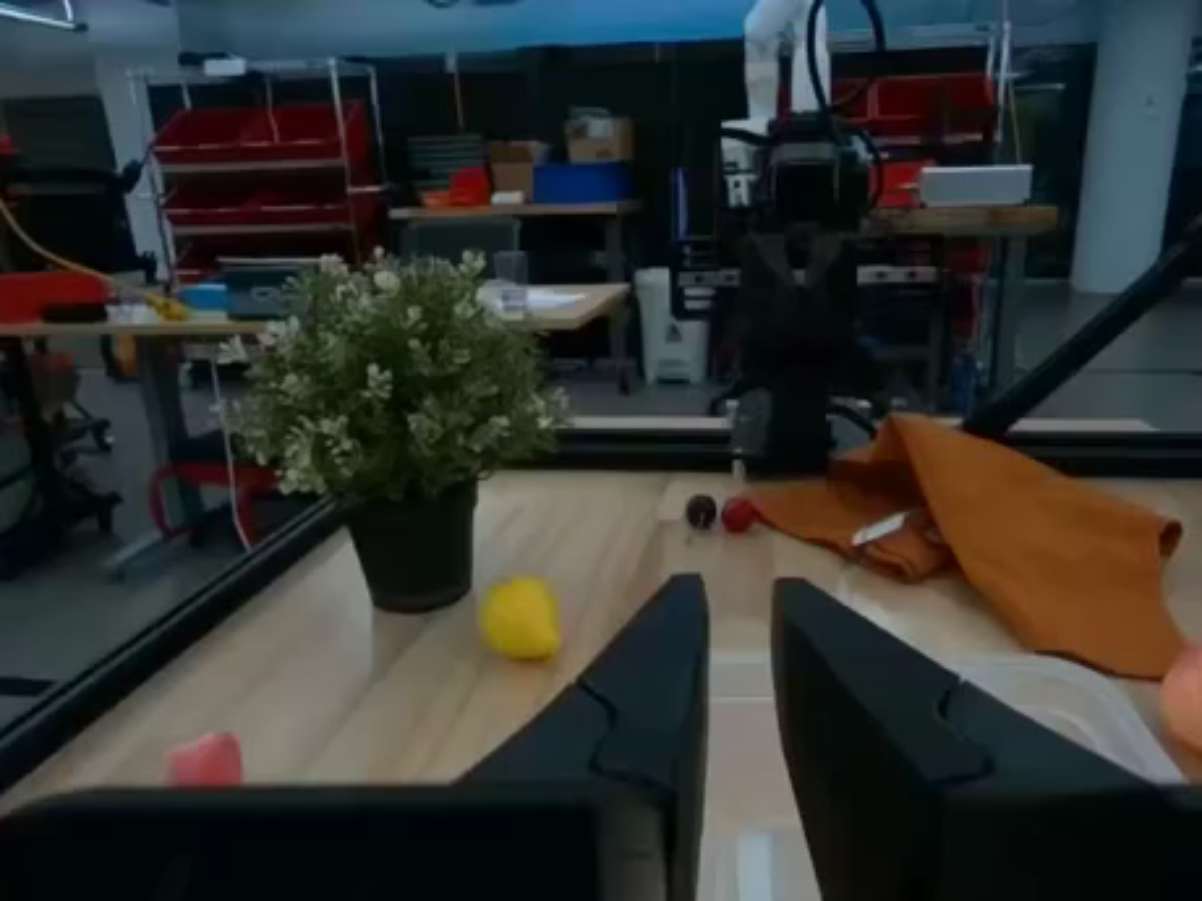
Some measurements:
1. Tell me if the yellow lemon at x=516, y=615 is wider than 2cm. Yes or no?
yes
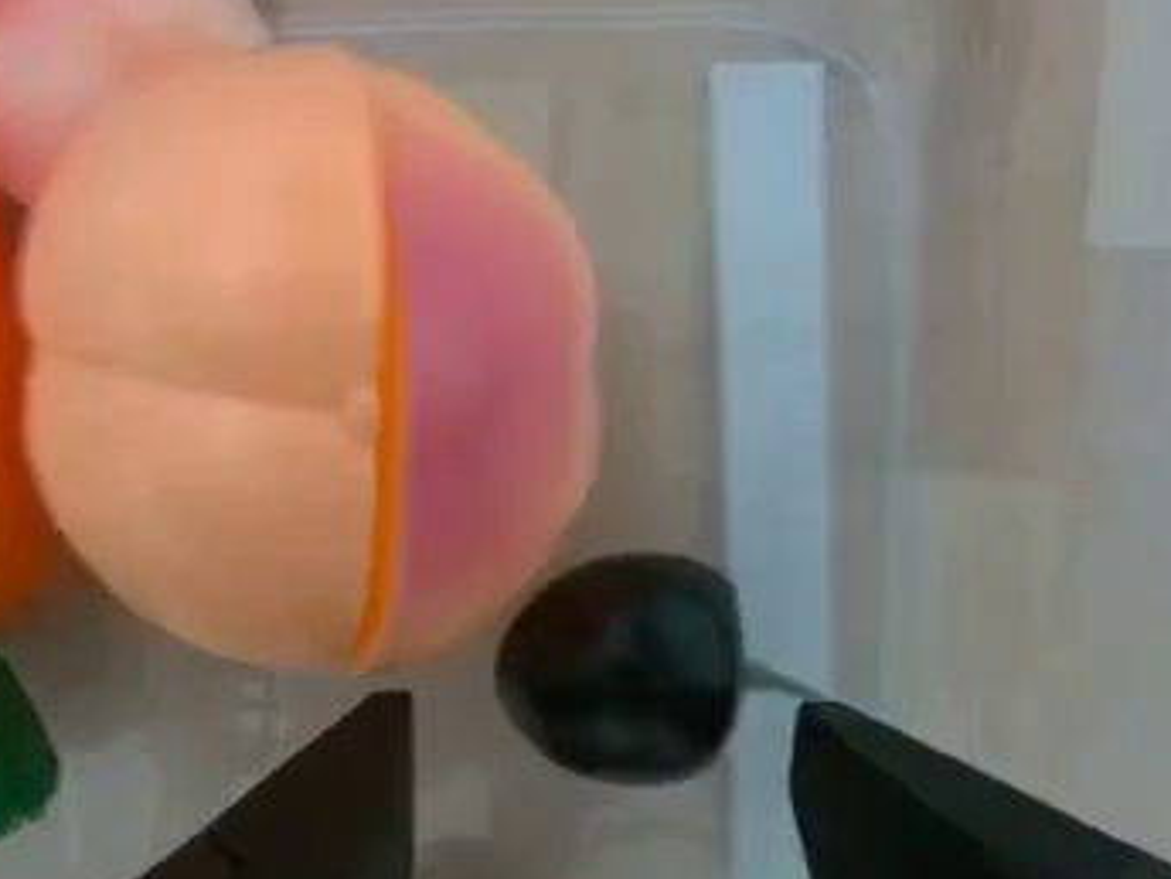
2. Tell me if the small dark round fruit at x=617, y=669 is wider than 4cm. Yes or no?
no
